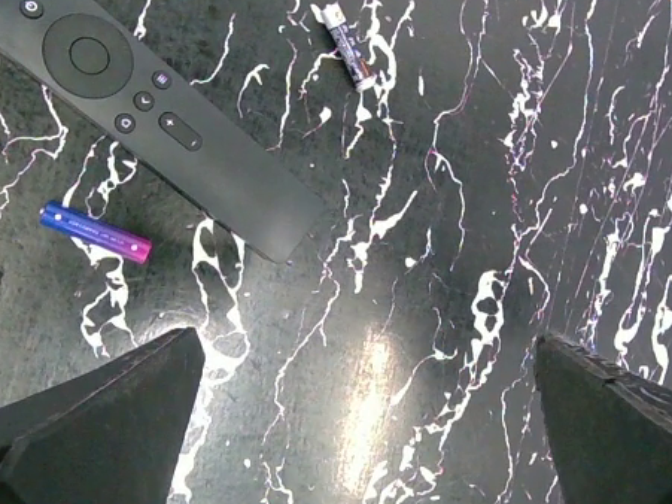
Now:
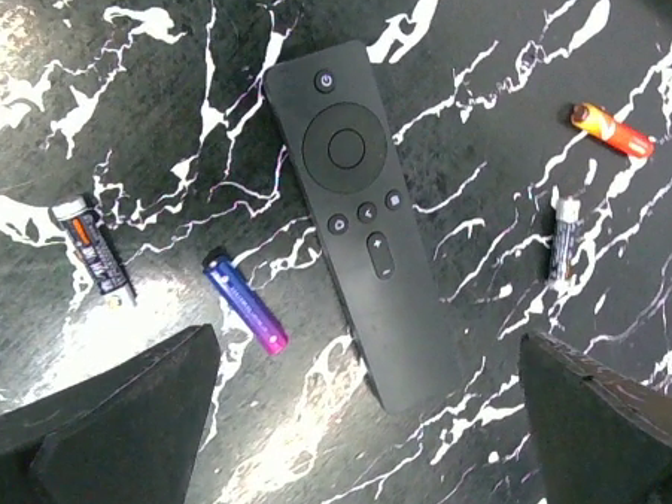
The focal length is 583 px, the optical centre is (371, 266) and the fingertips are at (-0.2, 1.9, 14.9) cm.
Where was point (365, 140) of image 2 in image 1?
[101, 41]
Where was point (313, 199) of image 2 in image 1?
[89, 112]
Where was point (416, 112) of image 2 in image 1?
[142, 0]
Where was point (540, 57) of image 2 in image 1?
out of view
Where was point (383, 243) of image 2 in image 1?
[176, 120]
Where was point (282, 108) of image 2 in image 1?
[10, 49]
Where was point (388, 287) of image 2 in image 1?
[204, 154]
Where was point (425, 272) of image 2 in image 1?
[235, 130]
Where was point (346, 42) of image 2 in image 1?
out of view
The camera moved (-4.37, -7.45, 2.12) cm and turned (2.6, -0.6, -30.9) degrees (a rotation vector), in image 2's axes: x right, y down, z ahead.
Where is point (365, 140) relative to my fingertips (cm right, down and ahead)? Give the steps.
In image 1: (101, 41)
Lens distortion: small
Without the rotation = (101, 41) rotated by (-2.6, 0.6, 30.9) degrees = (257, -31)
Parallax in y = -31 - 140 = -171 px
Pixels from centre = -31 - 266 = -297 px
Depth = (focal length * move down - pixels from centre * move ahead) / parallax = (583 * (-7.45) - (-297) * 2.12) / (-171) = (-4343.35 - (-629.64)) / (-171) = -3713.71 / (-171) = 21.7 cm
Right of the camera = (x - centre x) * depth / focal length = (365 - 371) * 21.7 / 583 = -0.2 cm
Down from the camera = (y - centre y) * depth / focal length = (140 - 266) * 21.7 / 583 = -4.7 cm
Offset = (right, down, depth) - fingertips = (-0.2, -4.7, 21.7) - (-0.2, 1.9, 14.9) = (0.0, -6.6, 6.8) cm
Between the fingers? no
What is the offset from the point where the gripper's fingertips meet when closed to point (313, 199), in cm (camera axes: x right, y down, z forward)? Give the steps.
In image 1: (89, 112)
Lens distortion: small
Without the rotation = (89, 112) rotated by (-2.6, 0.6, 30.9) degrees = (210, 21)
Parallax in y = 21 - 199 = -178 px
Pixels from centre = 21 - 266 = -245 px
Depth = (focal length * move down - pixels from centre * move ahead) / parallax = (583 * (-7.45) - (-245) * 2.12) / (-178) = (-4343.35 - (-519.4)) / (-178) = -3823.95 / (-178) = 21.5 cm
Right of the camera = (x - centre x) * depth / focal length = (313 - 371) * 21.5 / 583 = -2.1 cm
Down from the camera = (y - centre y) * depth / focal length = (199 - 266) * 21.5 / 583 = -2.5 cm
Offset = (right, down, depth) - fingertips = (-2.1, -2.5, 21.5) - (-0.2, 1.9, 14.9) = (-1.9, -4.4, 6.6) cm
Between the fingers? no
